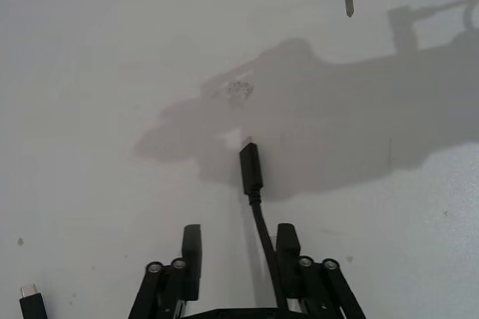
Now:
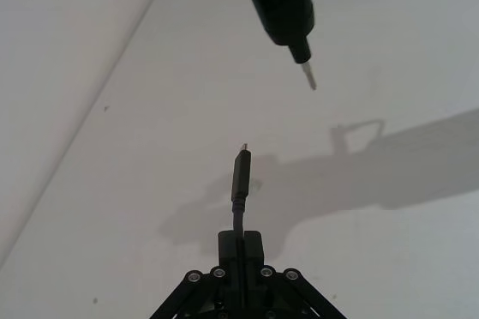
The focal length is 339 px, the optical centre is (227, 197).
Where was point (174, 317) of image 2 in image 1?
on the gripper
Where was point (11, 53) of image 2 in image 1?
out of view
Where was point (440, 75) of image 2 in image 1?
out of view
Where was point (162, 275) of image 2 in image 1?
[107, 216]
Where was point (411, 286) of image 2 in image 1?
[446, 249]
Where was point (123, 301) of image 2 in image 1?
[56, 247]
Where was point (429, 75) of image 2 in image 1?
out of view
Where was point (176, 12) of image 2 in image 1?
out of view
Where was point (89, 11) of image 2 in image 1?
out of view
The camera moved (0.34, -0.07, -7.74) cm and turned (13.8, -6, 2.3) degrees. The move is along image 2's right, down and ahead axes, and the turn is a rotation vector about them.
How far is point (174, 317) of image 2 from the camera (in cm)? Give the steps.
In image 1: it moves with the camera, so can't triangulate
Depth ~ 12.7 cm
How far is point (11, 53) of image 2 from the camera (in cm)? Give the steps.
In image 1: out of view, so can't triangulate
Depth ~ 44.7 cm
